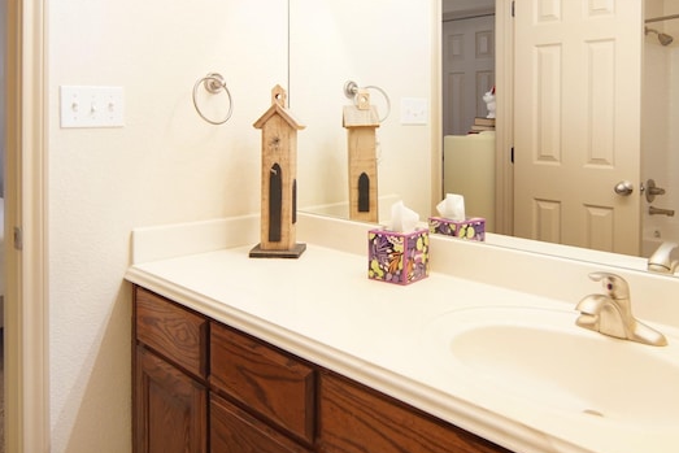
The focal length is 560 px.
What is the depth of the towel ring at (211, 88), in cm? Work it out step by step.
Edge pixels: (212, 72), (212, 125)
Actual span: about 15.0 cm
Span in pixels = 125 - 72 = 53 px
Depth = focal length * actual span / span in pixels = 560 * 15.0 / 53 = 158.5 cm
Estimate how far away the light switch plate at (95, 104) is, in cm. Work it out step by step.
Edge pixels: (59, 106), (124, 106)
Actual span: about 15.7 cm
Span in pixels = 124 - 59 = 65 px
Depth = focal length * actual span / span in pixels = 560 * 15.7 / 65 = 135.3 cm
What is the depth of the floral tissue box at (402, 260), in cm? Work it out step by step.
Edge pixels: (367, 256), (429, 256)
Actual span: about 14.1 cm
Span in pixels = 429 - 367 = 62 px
Depth = focal length * actual span / span in pixels = 560 * 14.1 / 62 = 127.4 cm
